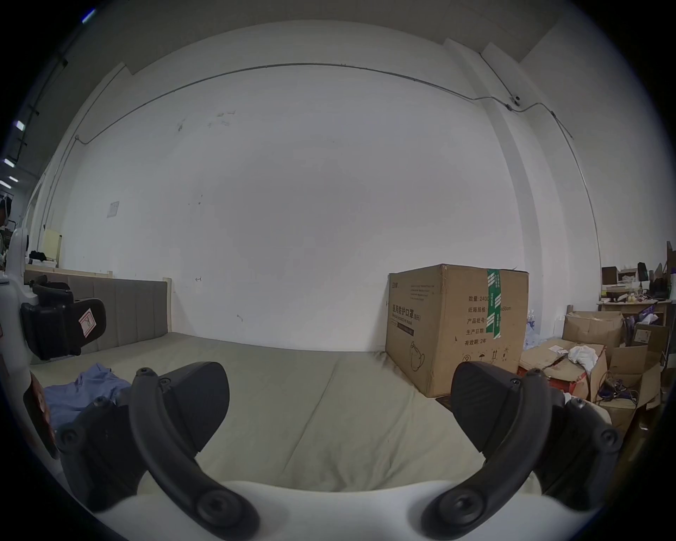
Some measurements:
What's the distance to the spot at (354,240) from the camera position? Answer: It's roughly 4.1 ft from the lens.
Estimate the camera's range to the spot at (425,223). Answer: The camera is 4.2 ft from the spot at (425,223).
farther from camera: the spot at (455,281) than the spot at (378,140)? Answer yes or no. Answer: no
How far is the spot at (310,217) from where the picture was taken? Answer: It's roughly 4.1 ft from the lens.
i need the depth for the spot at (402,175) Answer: About 4.2 ft.
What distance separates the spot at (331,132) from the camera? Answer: Approximately 4.2 ft.
